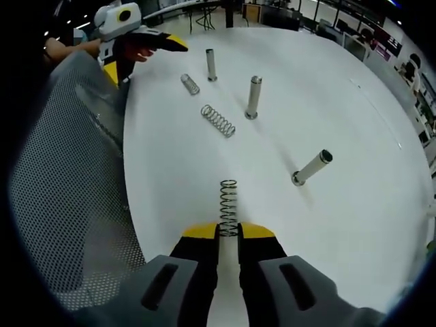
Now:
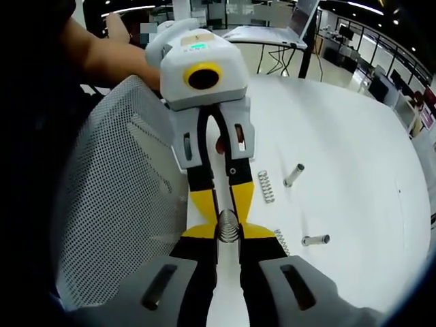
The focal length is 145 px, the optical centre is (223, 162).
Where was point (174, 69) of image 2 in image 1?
moved
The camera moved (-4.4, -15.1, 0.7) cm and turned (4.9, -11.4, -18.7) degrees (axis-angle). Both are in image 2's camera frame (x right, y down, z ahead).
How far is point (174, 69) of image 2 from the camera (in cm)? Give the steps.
Match in image 1: it moved, so can't triangulate
Estimated depth ≈ 7.1 cm
